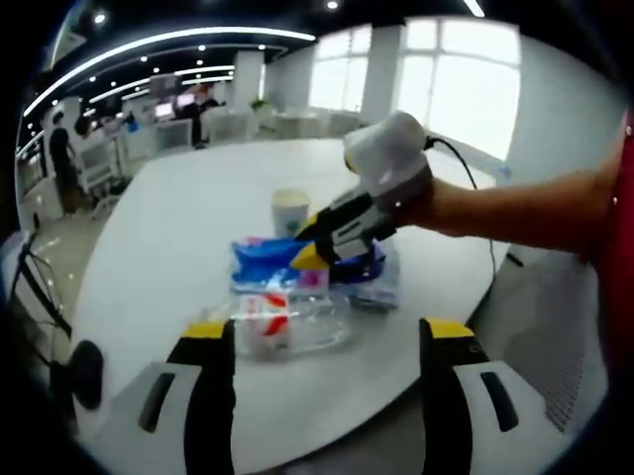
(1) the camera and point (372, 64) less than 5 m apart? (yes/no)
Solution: Yes.
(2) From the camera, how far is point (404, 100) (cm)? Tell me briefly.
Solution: Looking through the camera, point (404, 100) is about 233.3 cm away.
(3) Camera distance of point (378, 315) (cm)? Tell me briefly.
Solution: The depth of point (378, 315) is 25.2 cm.
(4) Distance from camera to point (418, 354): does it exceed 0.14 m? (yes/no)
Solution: Yes.
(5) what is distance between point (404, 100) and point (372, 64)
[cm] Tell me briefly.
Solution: Going straight from point (404, 100) to point (372, 64) covers 90.3 cm.
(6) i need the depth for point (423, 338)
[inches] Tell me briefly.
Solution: The distance from the camera to point (423, 338) is 3.7 in.
